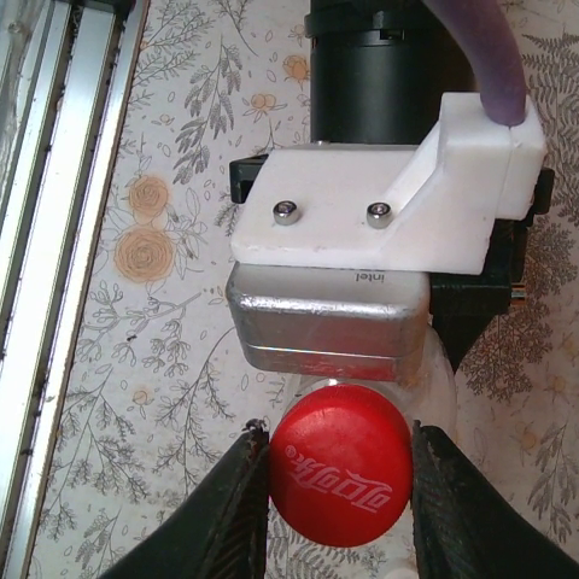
The sideways and vertical offset from the gripper's axis to the red cap is 0.1 cm right and 0.2 cm down.
The range from the camera to the red cap is 9.3 cm.
